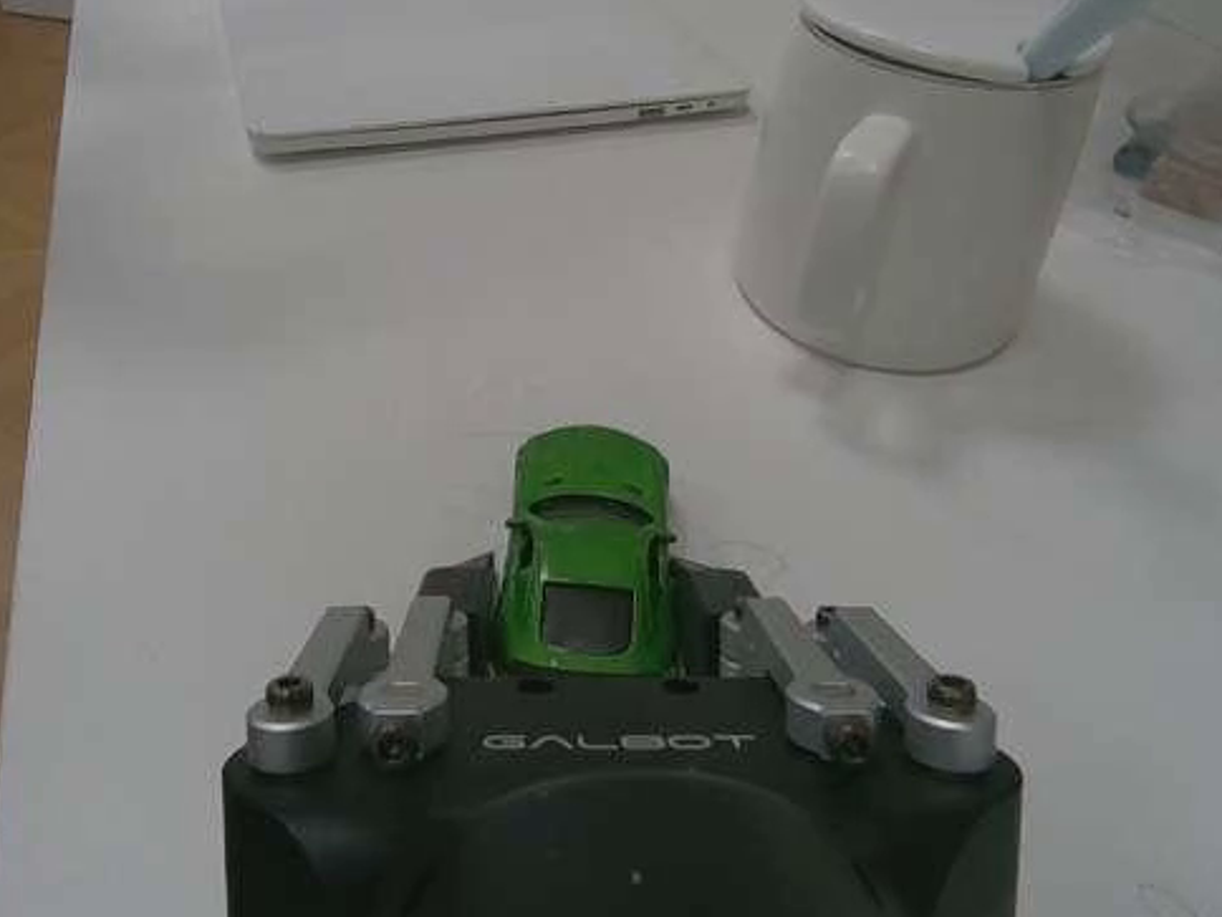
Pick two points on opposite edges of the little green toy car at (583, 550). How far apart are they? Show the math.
Real span ≈ 3.4 cm
Edges: (508, 550), (670, 550)
Span in pixels = 670 - 508 = 162 px
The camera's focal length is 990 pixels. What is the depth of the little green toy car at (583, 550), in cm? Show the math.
Distance from the camera = focal length * real span / span in pixels = 990 * 3.4 / 162 = 20.8 cm
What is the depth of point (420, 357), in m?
0.284
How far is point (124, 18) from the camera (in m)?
0.471
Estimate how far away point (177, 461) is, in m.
0.249
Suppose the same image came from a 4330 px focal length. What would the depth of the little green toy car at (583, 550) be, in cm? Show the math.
Distance from the camera = focal length * real span / span in pixels = 4330 * 3.4 / 162 = 90.9 cm
